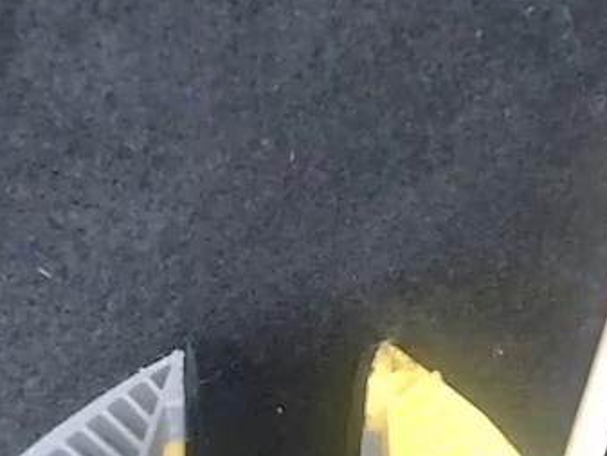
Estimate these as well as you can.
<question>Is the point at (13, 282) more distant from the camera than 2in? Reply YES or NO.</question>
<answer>YES</answer>
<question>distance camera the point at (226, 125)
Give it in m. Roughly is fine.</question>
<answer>0.12m, roughly.</answer>
